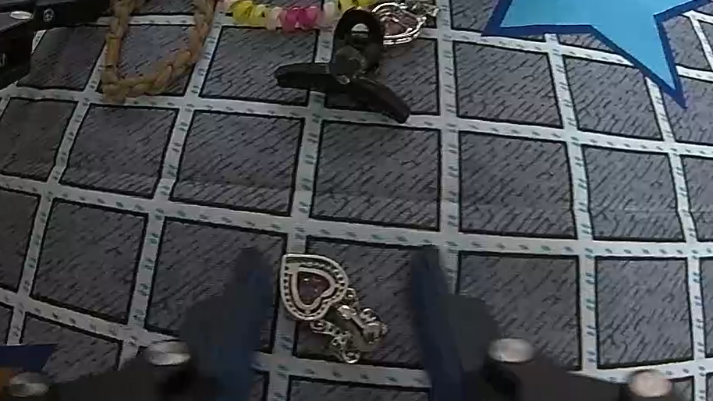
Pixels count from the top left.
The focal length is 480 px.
Find the real distance, not the image one, between the silver hair clip located at 315,290 and the grid-patterned cloth located at 575,199. around 84 millimetres
Give your best guess for how wide the silver hair clip located at 315,290 is. around 15 millimetres
Looking at this photo, what's the depth of the silver hair clip located at 315,290? around 125 millimetres
